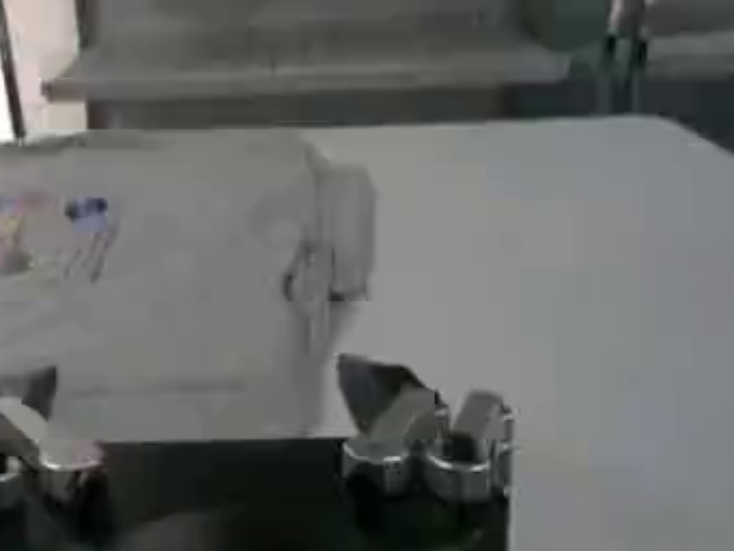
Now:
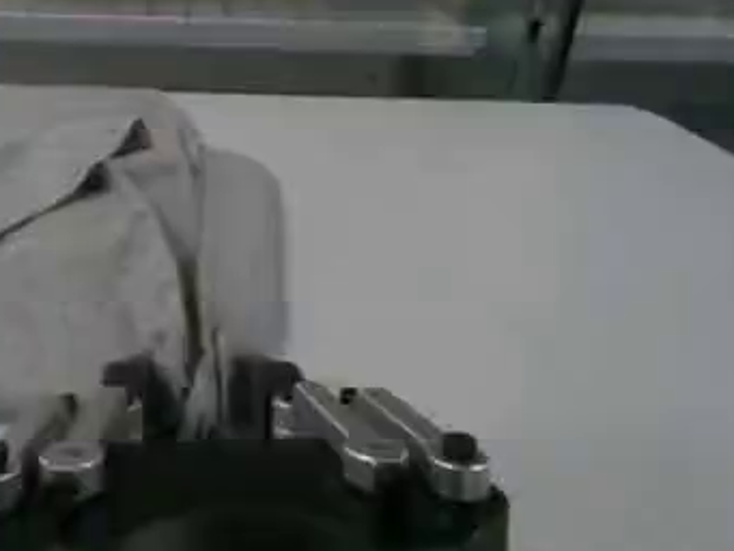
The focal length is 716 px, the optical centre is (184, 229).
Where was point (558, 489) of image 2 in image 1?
[516, 311]
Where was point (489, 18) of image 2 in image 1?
[575, 47]
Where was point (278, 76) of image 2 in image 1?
[390, 109]
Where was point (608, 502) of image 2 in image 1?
[542, 315]
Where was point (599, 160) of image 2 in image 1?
[610, 155]
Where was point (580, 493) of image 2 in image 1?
[527, 312]
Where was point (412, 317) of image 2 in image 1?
[453, 245]
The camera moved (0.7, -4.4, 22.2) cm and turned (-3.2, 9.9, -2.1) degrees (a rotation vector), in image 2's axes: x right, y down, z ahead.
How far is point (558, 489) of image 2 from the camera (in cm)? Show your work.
Same point in image 1: (516, 311)
Lens distortion: small
With the camera's turn undone = (516, 311) rotated by (3.2, -9.9, 2.1) degrees = (372, 276)
Parallax in y = 276 - 489 = -213 px
Pixels from centre = 276 - 229 = 47 px
Depth = (focal length × move down - pixels from centre × move ahead) / parallax = (716 × (-4.4) - 47 × 22.2) / (-213) = (-3150.4 - 1043.4) / (-213) = -4193.8 / (-213) = 19.7 cm
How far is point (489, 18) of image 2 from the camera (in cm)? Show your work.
Same point in image 1: (575, 47)
Lens distortion: small
With the camera's turn undone = (575, 47) rotated by (3.2, -9.9, 2.1) degrees = (438, 31)
Parallax in x = 438 - 489 = -51 px
Pixels from centre = 438 - 184 = 254 px
Depth = (focal length × move right - pixels from centre × move ahead) / parallax = (716 × 0.7 - 254 × 22.2) / (-51) = (501.2 - 5638.8) / (-51) = -5137.6 / (-51) = 100.7 cm
